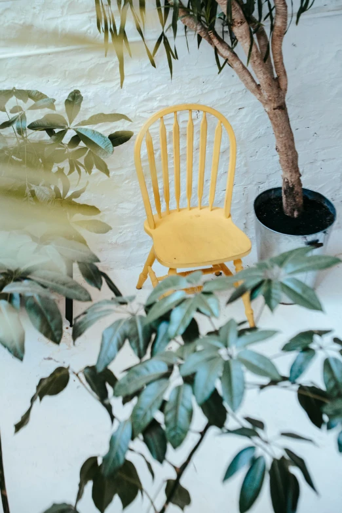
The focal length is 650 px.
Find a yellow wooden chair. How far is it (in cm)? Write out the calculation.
Pixel: (189, 221)
Opposite edges: (175, 105), (252, 325)
Size in the image = √((252 - 175)² + (325 - 105)²) = 233 px
Real size ≈ 95.9 cm
Distance from the camera = focal length · real size / size in the image = 650 · 95.9 / 233 = 267.5 cm
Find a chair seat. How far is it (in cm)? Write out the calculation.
Pixel: (196, 238)
Opposite edges: (145, 230), (249, 240)
Size in the image = √((249 - 145)² + (240 - 230)²) = 104 px
Real size ≈ 42.4 cm
Distance from the camera = focal length · real size / size in the image = 650 · 42.4 / 104 = 265.0 cm
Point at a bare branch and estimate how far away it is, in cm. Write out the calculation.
Pixel: (236, 65)
Opposite edges: (210, 31), (262, 99)
Size in the image = √((262 - 210)² + (99 - 31)²) = 86 px
Real size ≈ 32.7 cm
Distance from the camera = focal length · real size / size in the image = 650 · 32.7 / 86 = 247.2 cm
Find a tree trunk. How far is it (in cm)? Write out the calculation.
Pixel: (287, 159)
Opposite edges: (278, 105), (296, 217)
Size in the image = √((296 - 278)² + (217 - 105)²) = 113 px
Real size ≈ 47.1 cm
Distance from the camera = focal length · real size / size in the image = 650 · 47.1 / 113 = 270.9 cm
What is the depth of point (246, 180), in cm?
307.9
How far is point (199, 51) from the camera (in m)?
2.71
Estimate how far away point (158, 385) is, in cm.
149.3
